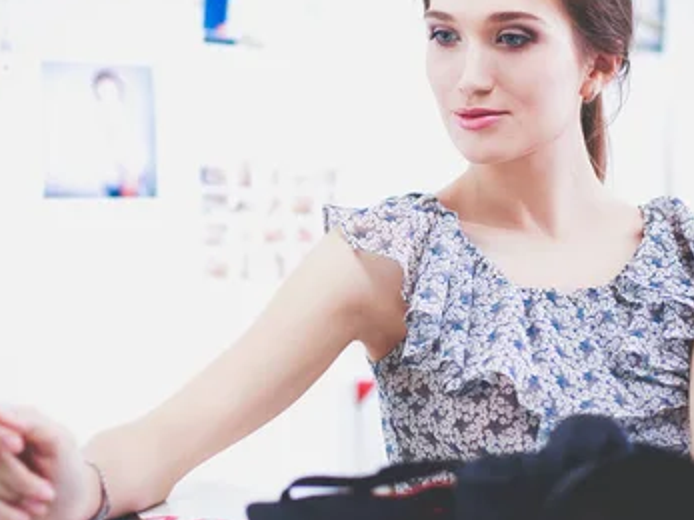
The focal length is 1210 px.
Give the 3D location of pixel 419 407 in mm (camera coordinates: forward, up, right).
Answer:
(1306, -157, 77)

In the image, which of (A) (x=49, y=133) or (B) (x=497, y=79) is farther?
(A) (x=49, y=133)

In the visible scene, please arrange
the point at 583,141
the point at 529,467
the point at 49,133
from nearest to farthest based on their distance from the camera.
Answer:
the point at 529,467 < the point at 583,141 < the point at 49,133

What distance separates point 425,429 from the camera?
130cm

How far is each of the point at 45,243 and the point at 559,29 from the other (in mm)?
1083

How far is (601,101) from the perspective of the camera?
1.48 meters

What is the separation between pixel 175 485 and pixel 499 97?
0.52 metres

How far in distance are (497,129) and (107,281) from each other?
1046 mm

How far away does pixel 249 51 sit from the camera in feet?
7.49

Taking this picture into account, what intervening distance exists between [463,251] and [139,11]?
1.07 metres

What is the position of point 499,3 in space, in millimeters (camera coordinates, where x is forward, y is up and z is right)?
(1285, 274, 162)

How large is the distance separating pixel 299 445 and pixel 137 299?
436mm

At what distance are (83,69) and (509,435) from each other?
1.19 m

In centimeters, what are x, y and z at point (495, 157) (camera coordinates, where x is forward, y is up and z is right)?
(129, 11, 16)

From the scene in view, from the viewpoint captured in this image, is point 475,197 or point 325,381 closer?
point 475,197

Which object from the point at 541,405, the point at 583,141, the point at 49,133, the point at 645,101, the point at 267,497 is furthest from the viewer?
the point at 645,101

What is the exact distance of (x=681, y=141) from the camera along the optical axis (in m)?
2.90

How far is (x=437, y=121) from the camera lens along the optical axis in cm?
252

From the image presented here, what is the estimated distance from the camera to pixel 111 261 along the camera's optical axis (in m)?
2.14

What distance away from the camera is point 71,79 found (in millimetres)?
2095

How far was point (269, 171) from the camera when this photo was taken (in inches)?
91.0

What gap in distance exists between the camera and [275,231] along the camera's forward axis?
2.34 meters

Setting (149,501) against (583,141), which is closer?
(149,501)
